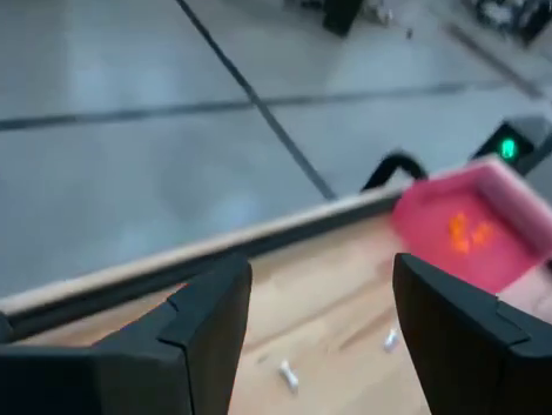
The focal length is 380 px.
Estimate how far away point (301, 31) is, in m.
3.250
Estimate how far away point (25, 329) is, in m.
0.317
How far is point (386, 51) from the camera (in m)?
3.603
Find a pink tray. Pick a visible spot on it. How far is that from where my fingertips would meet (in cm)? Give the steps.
Where the fingertips would meet: pixel (326, 273), depth ≈ 11.0 cm
Pink tray: pixel (475, 192), depth ≈ 71.6 cm
Ahead = object depth - fingertip depth = 71.6 - 11.0 = 60.6 cm
Right of the fingertips ≈ 33.7 cm
Down from the fingertips ≈ -4.6 cm
Total distance = √(ahead² + right² + down²) = √(60.6² + 33.7² + (-4.6)²) = 69.5 cm
